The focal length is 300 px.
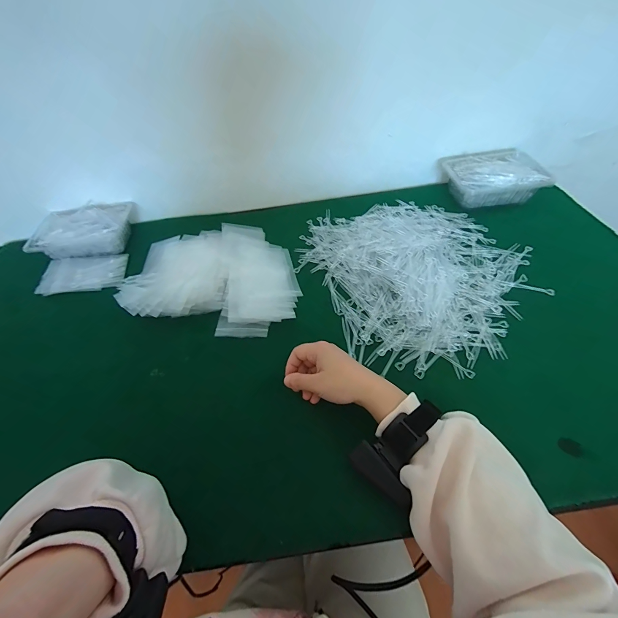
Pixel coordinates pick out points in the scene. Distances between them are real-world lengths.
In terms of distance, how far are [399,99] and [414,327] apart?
25.03 inches

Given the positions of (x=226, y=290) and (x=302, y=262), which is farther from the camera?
(x=302, y=262)

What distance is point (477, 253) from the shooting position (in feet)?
1.761

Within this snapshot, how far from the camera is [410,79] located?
2.394 ft

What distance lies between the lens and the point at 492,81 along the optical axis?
707 millimetres

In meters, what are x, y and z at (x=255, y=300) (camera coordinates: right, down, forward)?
(-0.086, -0.014, 0.492)

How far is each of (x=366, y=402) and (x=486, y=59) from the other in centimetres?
82.6

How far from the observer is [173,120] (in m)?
0.567

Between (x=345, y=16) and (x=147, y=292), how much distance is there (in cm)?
67.2

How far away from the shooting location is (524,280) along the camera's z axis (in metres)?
0.492

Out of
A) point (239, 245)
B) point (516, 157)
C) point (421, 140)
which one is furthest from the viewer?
point (421, 140)

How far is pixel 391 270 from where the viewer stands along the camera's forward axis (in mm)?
490

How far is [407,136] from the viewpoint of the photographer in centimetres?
81.7

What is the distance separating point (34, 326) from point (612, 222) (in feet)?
4.590

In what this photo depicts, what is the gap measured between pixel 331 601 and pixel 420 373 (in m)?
0.322

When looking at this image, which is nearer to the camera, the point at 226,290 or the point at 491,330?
the point at 491,330

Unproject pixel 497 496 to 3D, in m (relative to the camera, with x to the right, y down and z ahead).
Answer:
(0.164, 0.163, 0.264)

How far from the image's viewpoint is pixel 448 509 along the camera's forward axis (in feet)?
0.888

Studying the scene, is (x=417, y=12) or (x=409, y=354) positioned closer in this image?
(x=409, y=354)

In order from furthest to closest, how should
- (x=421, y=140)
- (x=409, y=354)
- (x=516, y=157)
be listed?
(x=421, y=140)
(x=516, y=157)
(x=409, y=354)

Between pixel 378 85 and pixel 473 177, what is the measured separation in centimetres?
36.1

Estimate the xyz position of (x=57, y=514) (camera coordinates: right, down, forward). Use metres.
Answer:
(-0.158, 0.129, 0.191)

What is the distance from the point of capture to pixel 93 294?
552 millimetres
